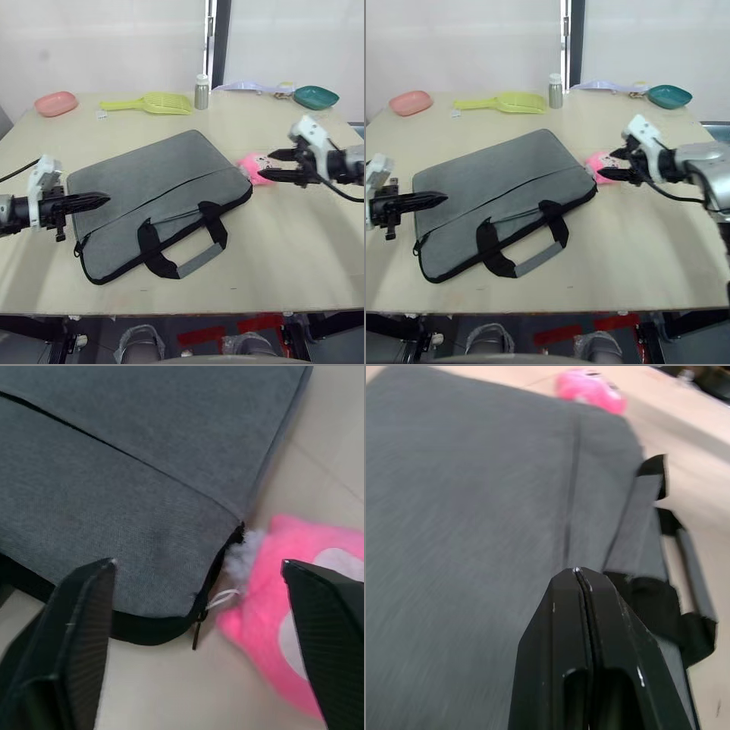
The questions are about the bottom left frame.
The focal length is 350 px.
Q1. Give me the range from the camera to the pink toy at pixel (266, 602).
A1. 18 cm.

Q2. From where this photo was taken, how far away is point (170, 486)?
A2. 20 cm.

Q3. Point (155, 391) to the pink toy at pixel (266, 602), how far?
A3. 15 cm.

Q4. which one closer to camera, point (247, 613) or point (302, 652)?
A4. Point (302, 652).

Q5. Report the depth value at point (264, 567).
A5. 19 cm.

